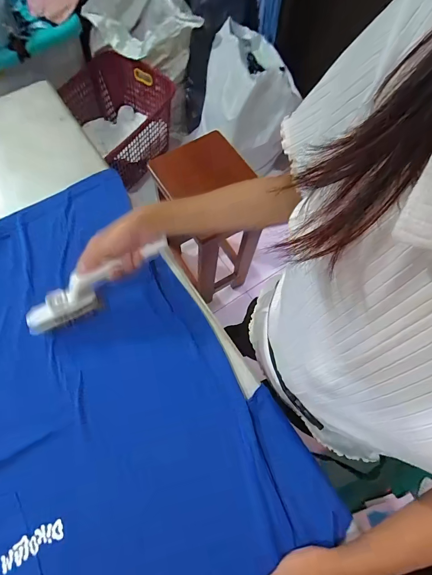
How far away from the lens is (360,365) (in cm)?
21.8

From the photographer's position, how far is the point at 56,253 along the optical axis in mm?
494

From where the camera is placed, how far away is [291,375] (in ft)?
1.065

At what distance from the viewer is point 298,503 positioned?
37.1cm

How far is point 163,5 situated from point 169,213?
1.377 metres

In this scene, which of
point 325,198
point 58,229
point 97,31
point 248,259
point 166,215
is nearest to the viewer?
point 325,198

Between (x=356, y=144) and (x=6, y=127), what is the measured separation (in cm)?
63.6

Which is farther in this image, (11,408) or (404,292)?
(11,408)

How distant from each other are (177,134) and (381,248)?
5.367 feet

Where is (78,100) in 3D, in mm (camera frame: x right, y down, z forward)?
(-635, -845, 1410)

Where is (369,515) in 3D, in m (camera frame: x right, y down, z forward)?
(0.337, 0.507, 0.670)

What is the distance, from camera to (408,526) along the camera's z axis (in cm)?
31.6

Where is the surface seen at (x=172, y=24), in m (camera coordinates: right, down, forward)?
(-0.176, -1.005, 1.232)

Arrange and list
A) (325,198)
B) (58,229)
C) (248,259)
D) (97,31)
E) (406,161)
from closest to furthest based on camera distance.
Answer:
(406,161)
(325,198)
(58,229)
(248,259)
(97,31)

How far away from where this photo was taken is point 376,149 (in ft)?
0.625

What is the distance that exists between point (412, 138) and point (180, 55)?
62.36 inches

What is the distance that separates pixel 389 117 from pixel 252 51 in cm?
143.8

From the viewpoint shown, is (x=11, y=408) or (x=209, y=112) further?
(x=209, y=112)

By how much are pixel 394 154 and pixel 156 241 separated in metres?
0.290

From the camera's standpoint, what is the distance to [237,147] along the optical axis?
4.044 ft

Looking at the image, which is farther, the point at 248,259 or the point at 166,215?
the point at 248,259

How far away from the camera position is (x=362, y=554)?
1.024ft

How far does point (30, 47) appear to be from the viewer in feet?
4.042
